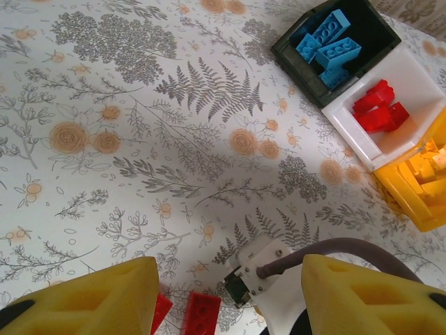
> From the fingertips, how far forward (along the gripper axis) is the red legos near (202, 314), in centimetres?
approx. 11.8 centimetres
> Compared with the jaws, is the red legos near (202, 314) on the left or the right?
left
